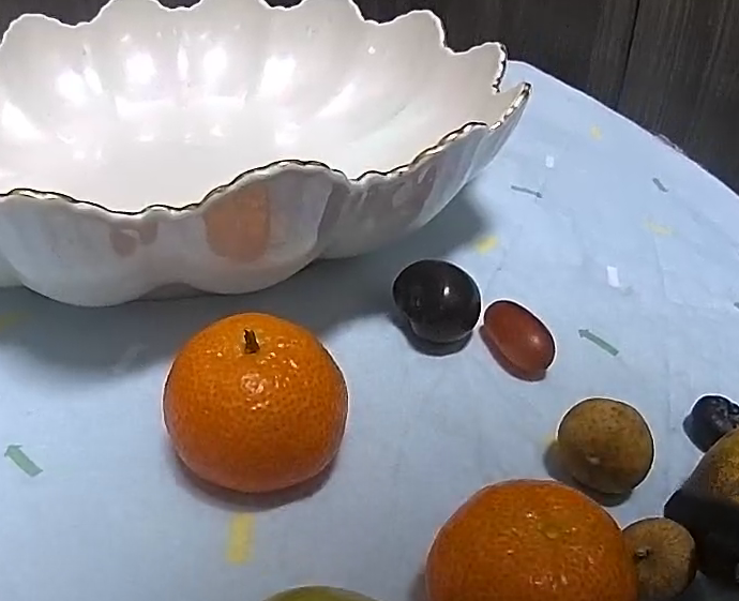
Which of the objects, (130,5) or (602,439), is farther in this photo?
(130,5)

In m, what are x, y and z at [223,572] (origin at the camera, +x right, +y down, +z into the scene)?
(-0.033, 0.062, 0.138)

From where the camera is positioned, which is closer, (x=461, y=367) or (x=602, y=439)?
(x=602, y=439)

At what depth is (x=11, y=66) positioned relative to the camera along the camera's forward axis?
0.303 meters

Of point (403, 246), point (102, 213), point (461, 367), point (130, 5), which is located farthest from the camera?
point (130, 5)

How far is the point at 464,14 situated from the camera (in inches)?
21.24

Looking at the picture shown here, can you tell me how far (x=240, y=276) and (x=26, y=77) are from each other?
22.4cm

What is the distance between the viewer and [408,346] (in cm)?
21.0

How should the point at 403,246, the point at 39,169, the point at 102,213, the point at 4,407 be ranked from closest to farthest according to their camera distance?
the point at 102,213, the point at 4,407, the point at 403,246, the point at 39,169

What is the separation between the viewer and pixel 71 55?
32.7 centimetres

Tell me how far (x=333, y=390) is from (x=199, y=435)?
34 mm

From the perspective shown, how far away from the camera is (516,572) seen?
4.40 inches

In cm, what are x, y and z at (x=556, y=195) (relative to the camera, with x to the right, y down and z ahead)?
(9.1, -5.4, 31.2)

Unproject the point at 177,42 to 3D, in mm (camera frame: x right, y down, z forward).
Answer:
(-104, -155, 353)

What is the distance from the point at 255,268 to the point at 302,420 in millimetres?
53

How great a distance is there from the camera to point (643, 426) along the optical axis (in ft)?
0.533

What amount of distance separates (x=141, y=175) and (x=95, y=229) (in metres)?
0.149

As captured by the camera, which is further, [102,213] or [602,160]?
[602,160]

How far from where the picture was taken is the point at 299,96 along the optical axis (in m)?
0.350

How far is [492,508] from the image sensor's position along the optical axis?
0.408 feet

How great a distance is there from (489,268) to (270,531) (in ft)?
0.467

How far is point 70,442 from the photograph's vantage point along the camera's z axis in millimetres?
164

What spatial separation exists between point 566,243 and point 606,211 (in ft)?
0.159
